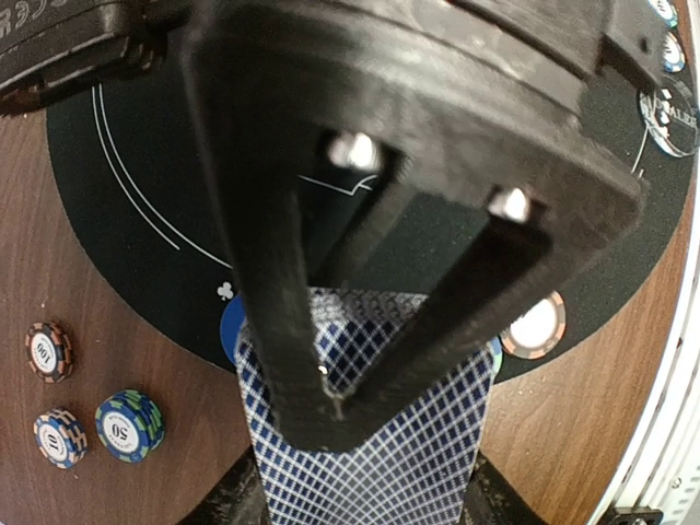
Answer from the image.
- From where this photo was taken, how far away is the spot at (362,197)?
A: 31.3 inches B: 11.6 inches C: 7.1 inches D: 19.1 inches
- C: 7.1 inches
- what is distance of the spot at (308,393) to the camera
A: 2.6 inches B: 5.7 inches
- A: 2.6 inches
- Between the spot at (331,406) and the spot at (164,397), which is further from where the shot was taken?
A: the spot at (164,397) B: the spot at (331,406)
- A: the spot at (164,397)
